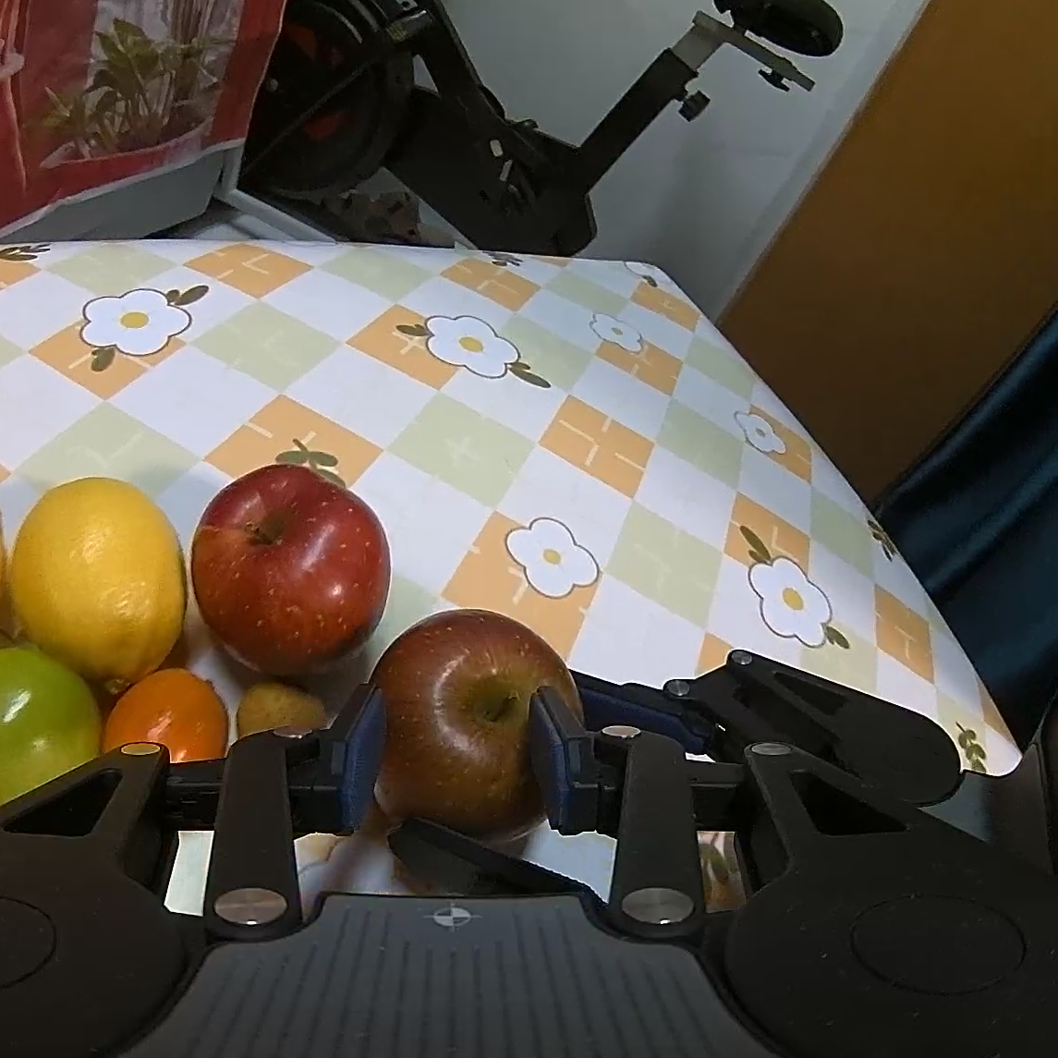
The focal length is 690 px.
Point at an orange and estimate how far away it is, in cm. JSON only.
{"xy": [177, 709], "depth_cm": 17.4}
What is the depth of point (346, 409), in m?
0.309
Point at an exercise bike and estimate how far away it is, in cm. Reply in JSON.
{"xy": [341, 113], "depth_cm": 106.6}
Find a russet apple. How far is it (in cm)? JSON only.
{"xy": [290, 554], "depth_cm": 18.7}
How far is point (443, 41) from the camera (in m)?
0.932
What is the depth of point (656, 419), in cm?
38.8
